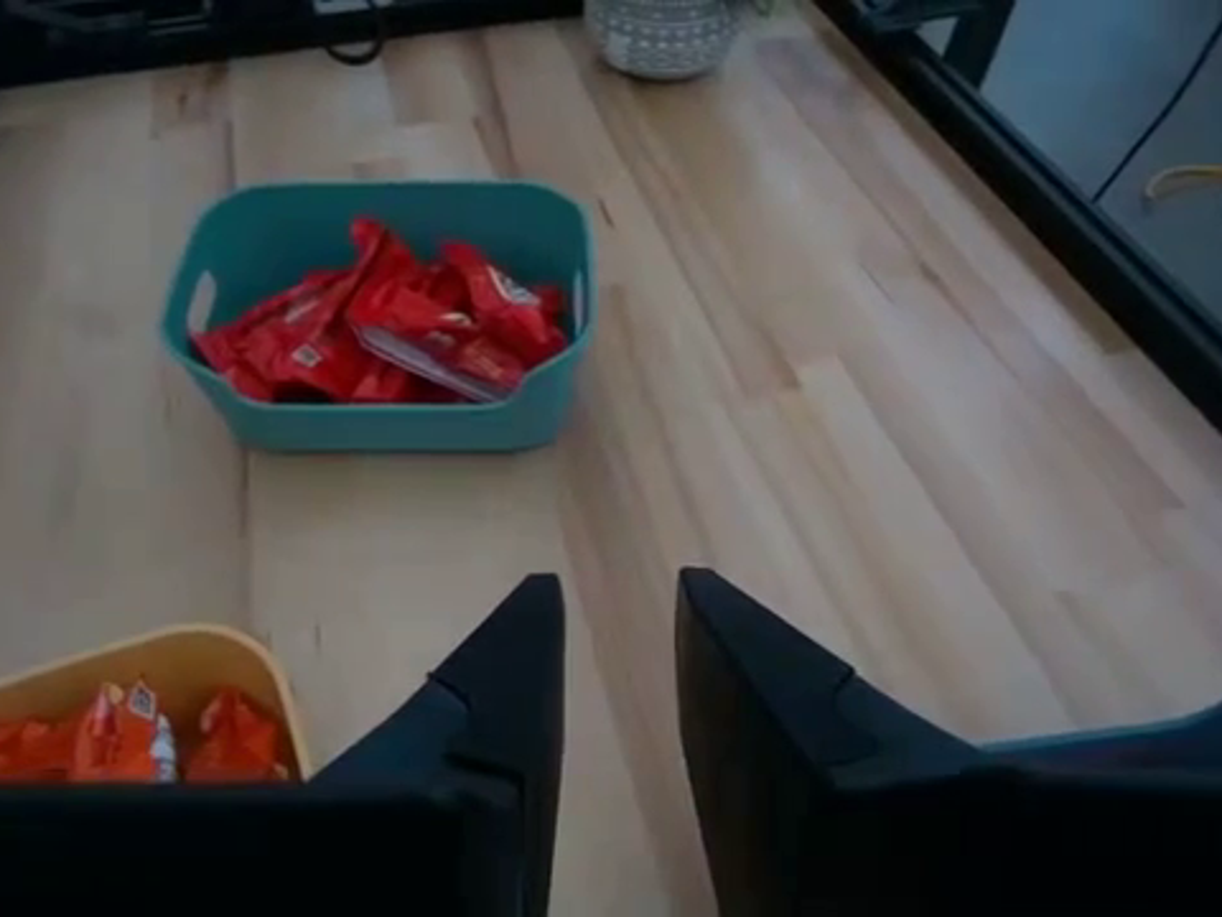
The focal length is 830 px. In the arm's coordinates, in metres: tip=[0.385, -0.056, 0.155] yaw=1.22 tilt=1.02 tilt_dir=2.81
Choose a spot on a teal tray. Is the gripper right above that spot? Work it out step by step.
Teal tray: at (375, 383)
Where the gripper would land: (571, 874)
Offset right in the picture ≈ -0.068 m
Offset up in the picture ≈ 0.158 m
Picture right, in the arm's axes = (cos(yaw), sin(yaw)) = (cos(1.22), sin(1.22)) = (0.344, 0.939)
Picture up, in the arm's axes = (-sin(yaw), cos(yaw)) = (-0.939, 0.344)
Move = offset right * picture right + offset up * picture up = -0.068 * (0.344, 0.939) + 0.158 * (-0.939, 0.344) = (-0.172, -0.010) m
Goal = tip + move = (0.385, -0.056) + (-0.172, -0.010) = (0.213, -0.066) m
Distance to move = sqrt((-0.172)^2 + (-0.010)^2) = 0.172 m
Lined up (within 0.02 m)? 0.172 >= 0.02, so no
